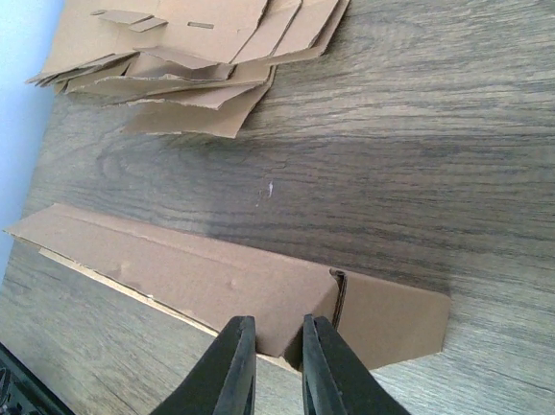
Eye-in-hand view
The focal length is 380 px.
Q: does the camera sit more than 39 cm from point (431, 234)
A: no
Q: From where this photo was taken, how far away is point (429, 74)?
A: Its depth is about 23.8 cm.
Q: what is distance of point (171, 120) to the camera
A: 34.7 cm from the camera.
